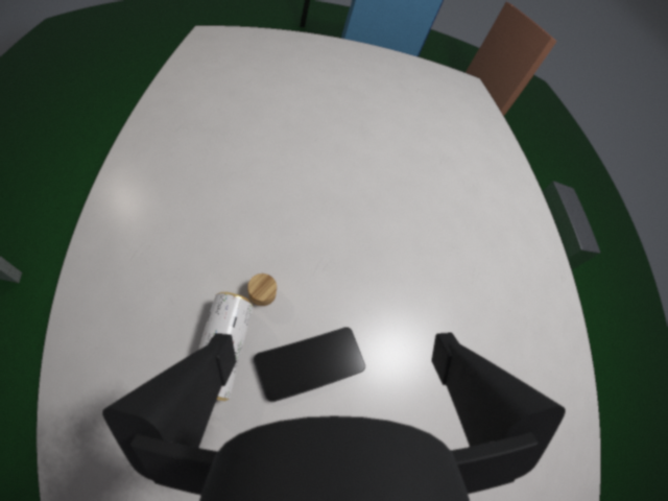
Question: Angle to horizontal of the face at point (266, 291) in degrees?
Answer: About 1°.

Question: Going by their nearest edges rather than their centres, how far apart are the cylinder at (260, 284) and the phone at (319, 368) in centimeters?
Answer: About 6.1 cm.

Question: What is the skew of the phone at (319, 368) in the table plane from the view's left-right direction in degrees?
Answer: About 20°.

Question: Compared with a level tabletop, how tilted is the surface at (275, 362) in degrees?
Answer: About 0°.

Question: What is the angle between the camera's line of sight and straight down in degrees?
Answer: About 30°.

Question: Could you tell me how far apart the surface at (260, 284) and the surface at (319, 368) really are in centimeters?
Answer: About 14.0 cm.

